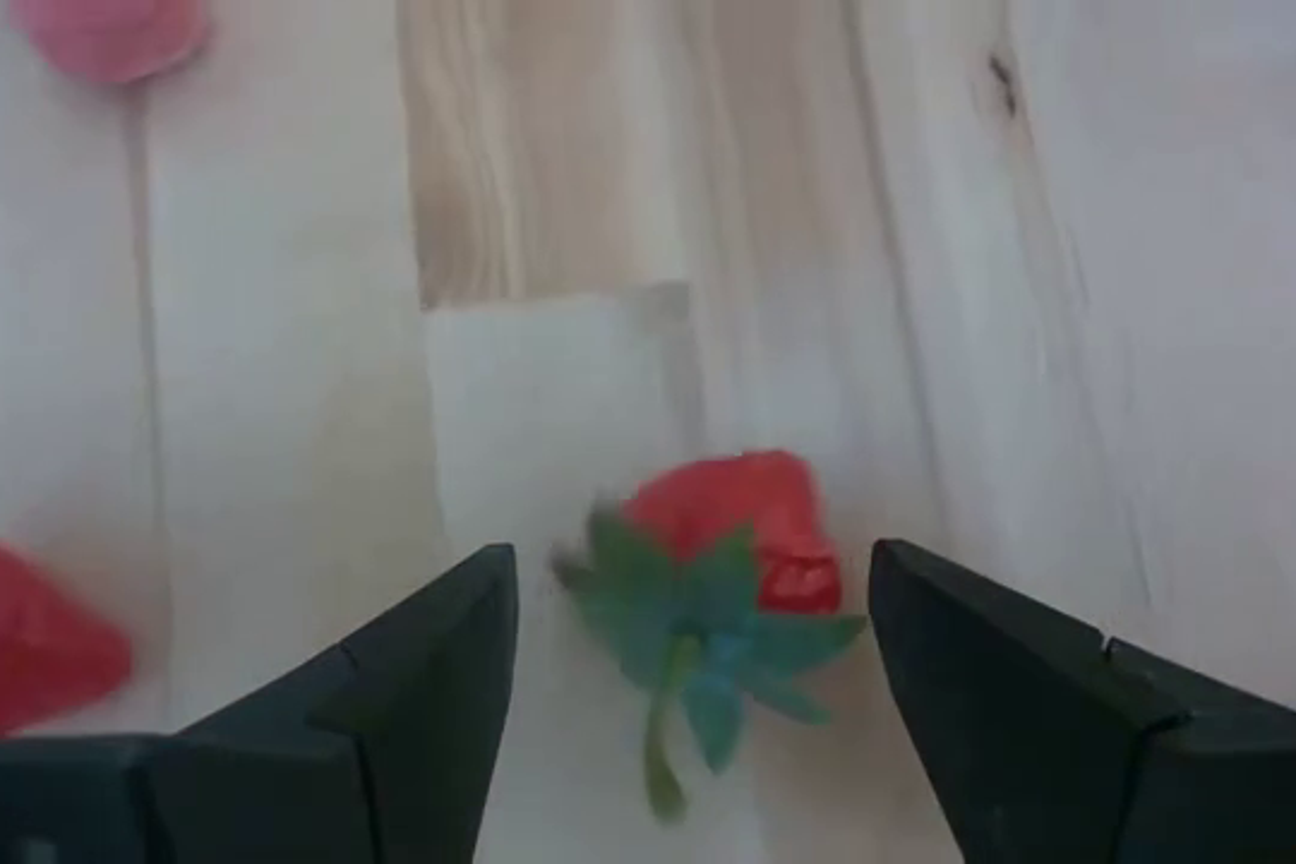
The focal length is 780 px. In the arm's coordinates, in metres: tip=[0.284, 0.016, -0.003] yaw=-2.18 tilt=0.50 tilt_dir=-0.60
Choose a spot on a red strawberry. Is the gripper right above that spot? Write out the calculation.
Red strawberry: pixel (721, 558)
Going straight down, the gripper lands at: (696, 568)
Error right in the image: about 0.004 m
Error up in the image: about 0.001 m
Image right, in the arm's axes = (cos(yaw), sin(yaw)) = (cos(-2.18), sin(-2.18)) = (-0.572, -0.820)
Image up, in the arm's axes = (-sin(yaw), cos(yaw)) = (0.820, -0.572)
Move = error right * image right + error up * image up = 0.004 * (-0.572, -0.820) + 0.001 * (0.820, -0.572) = (-0.001, -0.004) m
New position = tip + move = (0.284, 0.016) + (-0.001, -0.004) = (0.283, 0.012) m
Length of the move = sqrt((-0.001)^2 + (-0.004)^2) = 0.004 m
Lined up (within 0.02 m)? 0.004 < 0.02, so yes
